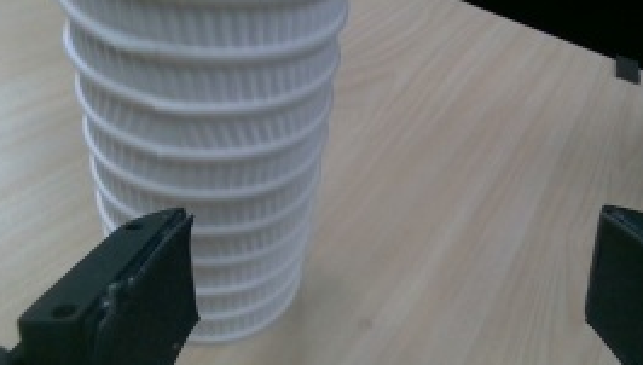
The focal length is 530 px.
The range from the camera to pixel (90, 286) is 7cm.
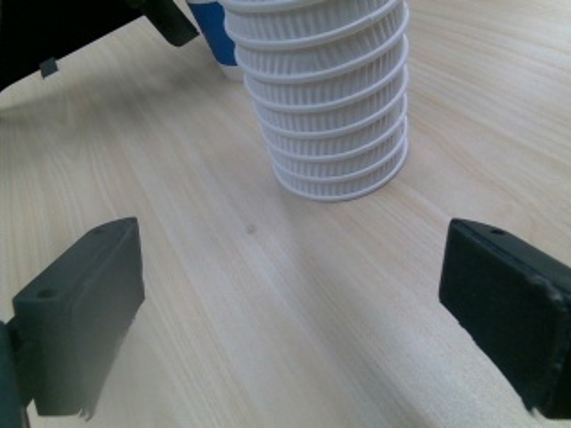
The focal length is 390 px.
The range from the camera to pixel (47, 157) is 31cm.
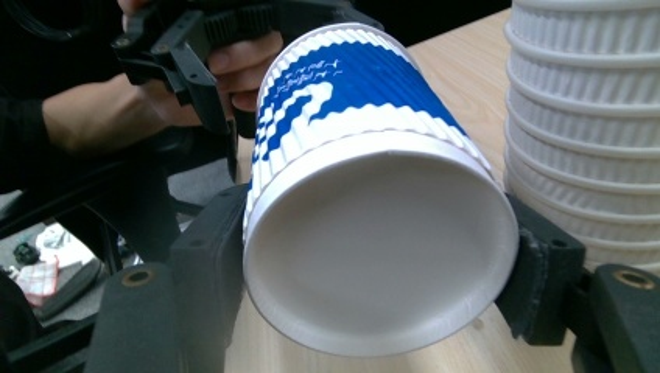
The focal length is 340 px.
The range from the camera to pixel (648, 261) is 13cm.
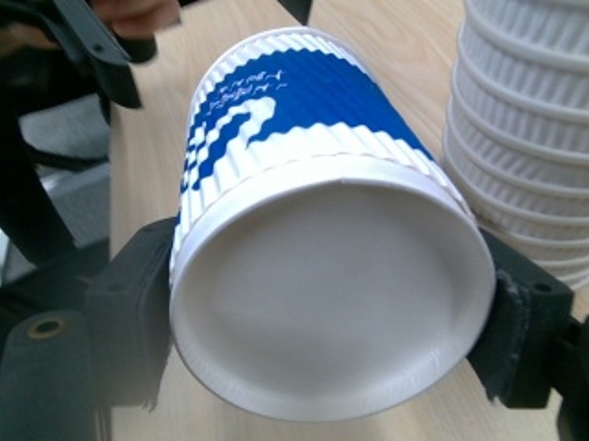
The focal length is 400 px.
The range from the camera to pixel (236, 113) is 8cm.
